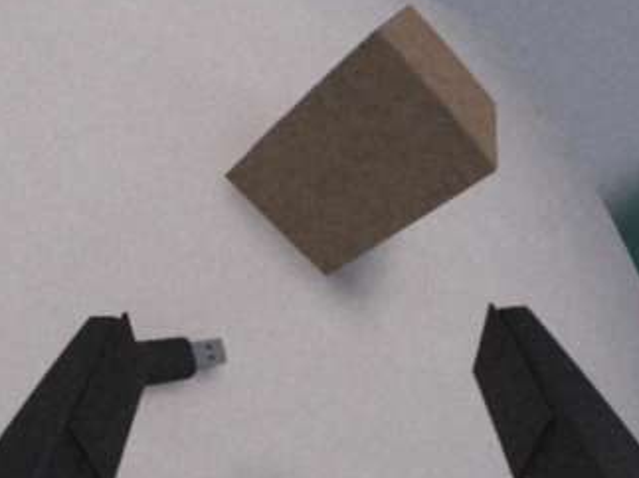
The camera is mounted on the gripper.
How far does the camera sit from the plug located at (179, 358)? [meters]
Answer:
0.126 meters.
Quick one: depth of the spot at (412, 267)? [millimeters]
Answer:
255 millimeters.
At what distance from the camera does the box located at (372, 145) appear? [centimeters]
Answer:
15.8 centimeters.
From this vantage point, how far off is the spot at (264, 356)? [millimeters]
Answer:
160 millimeters.
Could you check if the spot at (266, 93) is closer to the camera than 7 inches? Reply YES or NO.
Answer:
NO.
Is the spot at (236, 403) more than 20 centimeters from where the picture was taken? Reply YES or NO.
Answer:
NO.
